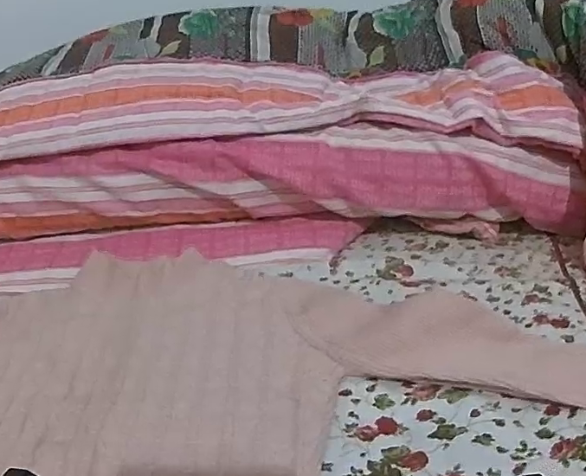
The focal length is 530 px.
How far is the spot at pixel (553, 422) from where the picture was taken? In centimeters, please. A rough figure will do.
34 centimeters
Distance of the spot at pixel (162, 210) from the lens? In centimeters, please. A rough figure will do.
64 centimeters
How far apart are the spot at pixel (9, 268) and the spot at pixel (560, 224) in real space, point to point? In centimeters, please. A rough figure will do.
71 centimeters
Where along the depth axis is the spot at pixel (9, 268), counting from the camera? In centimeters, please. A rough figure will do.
61 centimeters
